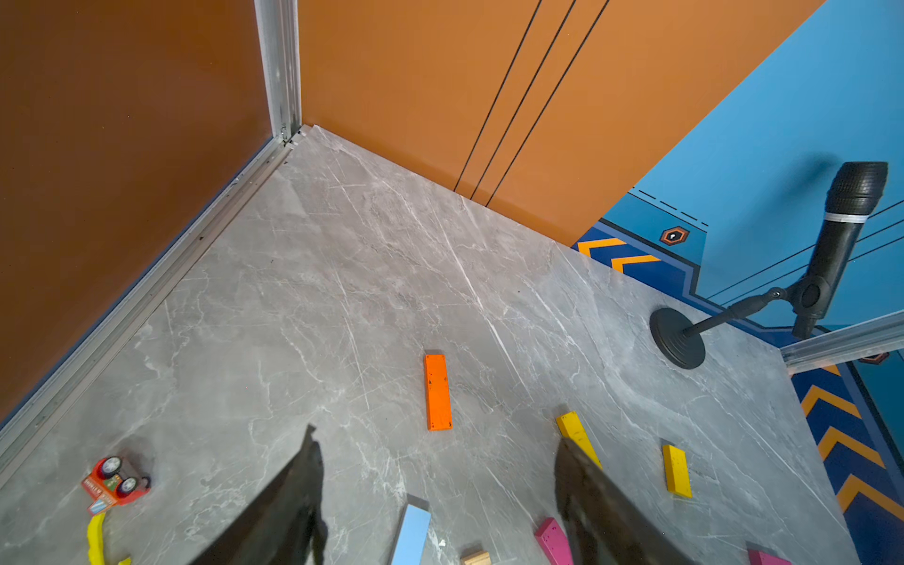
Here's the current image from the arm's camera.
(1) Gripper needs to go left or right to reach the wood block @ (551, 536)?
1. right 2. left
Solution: 1. right
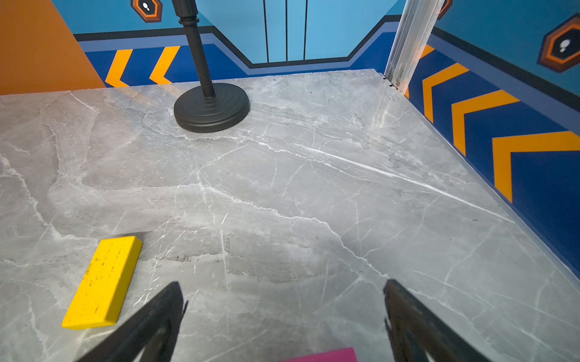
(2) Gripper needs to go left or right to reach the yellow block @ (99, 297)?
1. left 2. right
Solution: 1. left
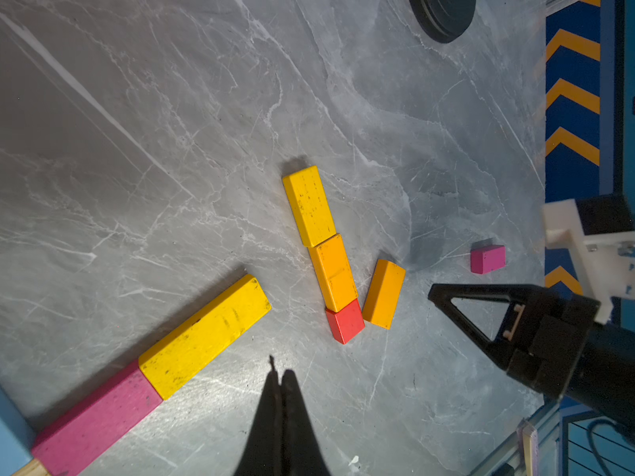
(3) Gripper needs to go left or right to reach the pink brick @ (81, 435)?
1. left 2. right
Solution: 1. left
